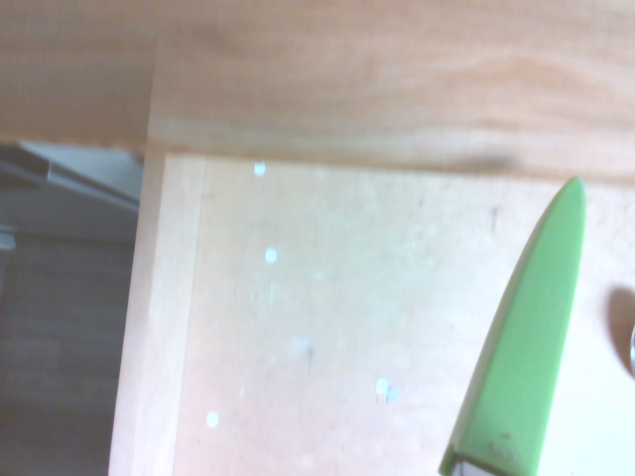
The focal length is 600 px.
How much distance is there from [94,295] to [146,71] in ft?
3.341

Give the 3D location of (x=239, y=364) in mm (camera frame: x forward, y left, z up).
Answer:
(424, 56, -93)

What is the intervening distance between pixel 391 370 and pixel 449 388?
0.041m

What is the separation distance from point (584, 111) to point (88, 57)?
19.1cm

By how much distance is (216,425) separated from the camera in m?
0.422

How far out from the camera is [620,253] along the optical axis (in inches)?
16.47

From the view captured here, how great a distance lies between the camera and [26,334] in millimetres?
1170

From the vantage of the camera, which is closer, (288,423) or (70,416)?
(288,423)

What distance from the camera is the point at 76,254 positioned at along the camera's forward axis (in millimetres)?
1174

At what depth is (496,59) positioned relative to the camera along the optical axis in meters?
0.230

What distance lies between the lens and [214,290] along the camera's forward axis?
428 millimetres

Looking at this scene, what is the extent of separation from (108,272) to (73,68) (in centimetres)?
99.3

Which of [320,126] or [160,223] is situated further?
[160,223]

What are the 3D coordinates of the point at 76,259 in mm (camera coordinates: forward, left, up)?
(1174, 468, -52)

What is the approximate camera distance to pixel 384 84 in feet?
0.761

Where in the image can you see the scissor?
(521, 347)

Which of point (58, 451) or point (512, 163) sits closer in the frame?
point (512, 163)

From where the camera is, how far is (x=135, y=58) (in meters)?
0.236
